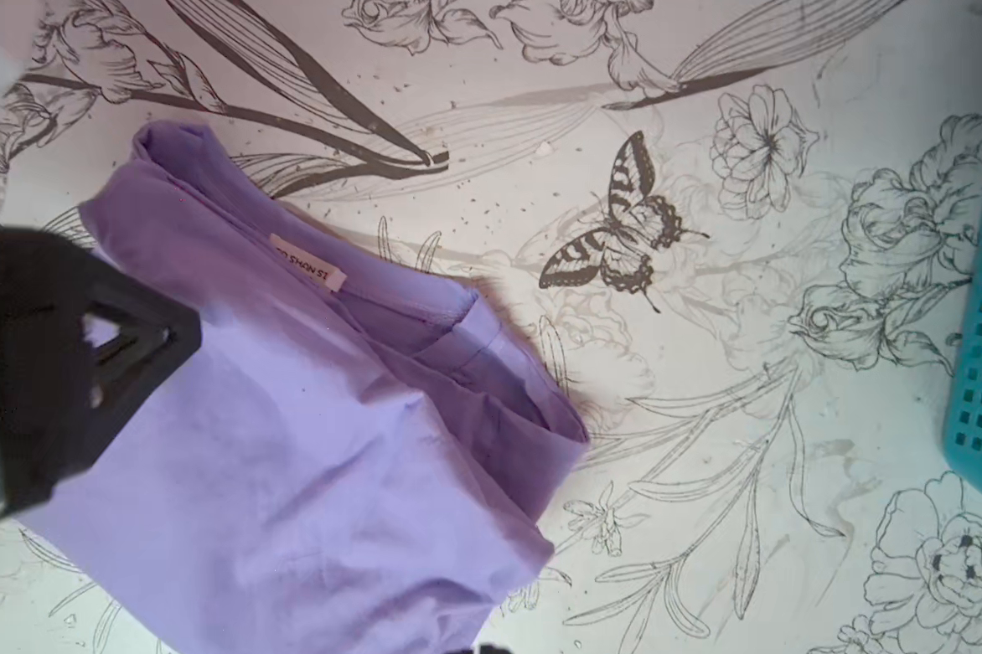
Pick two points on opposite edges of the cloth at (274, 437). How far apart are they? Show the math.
True span: about 22.7 cm
Edge pixels: (140, 619), (400, 267)
Apparent span = sqrt((400 - 140)^2 + (619 - 267)^2) = 438 px
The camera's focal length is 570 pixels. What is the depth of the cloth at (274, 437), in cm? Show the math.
Depth = focal length * true span / apparent span = 570 * 22.7 / 438 = 29.5 cm
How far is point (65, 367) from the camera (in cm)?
14.4
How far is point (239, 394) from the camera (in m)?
0.284
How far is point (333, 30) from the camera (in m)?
0.298
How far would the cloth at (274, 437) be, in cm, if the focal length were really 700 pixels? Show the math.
Depth = focal length * true span / apparent span = 700 * 22.7 / 438 = 36.3 cm
